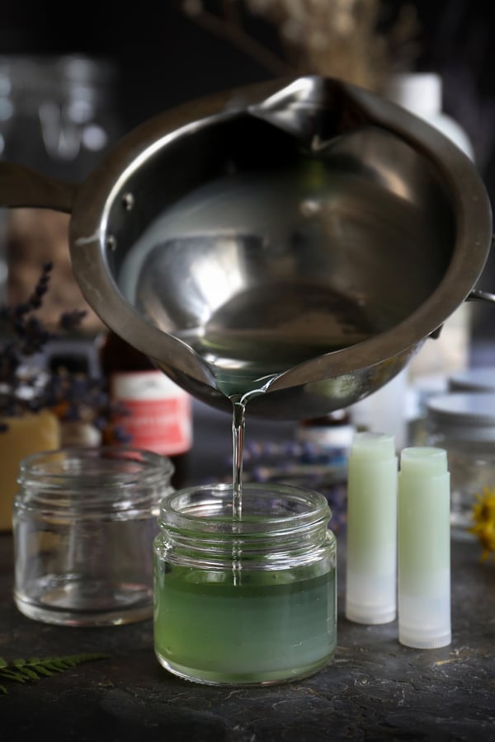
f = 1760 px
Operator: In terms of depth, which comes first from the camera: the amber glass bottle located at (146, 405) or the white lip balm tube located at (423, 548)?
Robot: The white lip balm tube is the nearer one.
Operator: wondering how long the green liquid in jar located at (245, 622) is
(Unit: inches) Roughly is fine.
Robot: That's around 2in.
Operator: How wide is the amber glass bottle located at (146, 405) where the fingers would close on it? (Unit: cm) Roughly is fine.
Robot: The amber glass bottle located at (146, 405): about 4cm.
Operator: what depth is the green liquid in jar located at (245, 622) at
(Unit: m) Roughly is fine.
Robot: About 0.52m from the camera.
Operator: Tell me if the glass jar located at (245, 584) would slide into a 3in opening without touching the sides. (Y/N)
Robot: Y.
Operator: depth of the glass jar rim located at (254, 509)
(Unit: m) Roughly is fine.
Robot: It's about 0.57m away.
